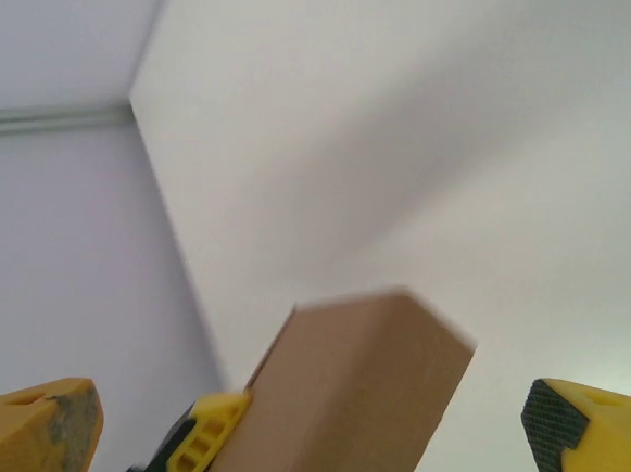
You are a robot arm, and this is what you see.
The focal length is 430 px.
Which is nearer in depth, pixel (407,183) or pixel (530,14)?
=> pixel (530,14)
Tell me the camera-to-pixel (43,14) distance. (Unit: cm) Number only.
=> 50.7
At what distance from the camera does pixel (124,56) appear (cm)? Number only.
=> 64.0
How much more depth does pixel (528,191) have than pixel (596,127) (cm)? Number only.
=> 3.4
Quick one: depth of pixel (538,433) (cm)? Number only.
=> 9.0
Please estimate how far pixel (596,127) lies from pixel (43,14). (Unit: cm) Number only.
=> 59.2
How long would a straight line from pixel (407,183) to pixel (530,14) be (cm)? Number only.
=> 12.9
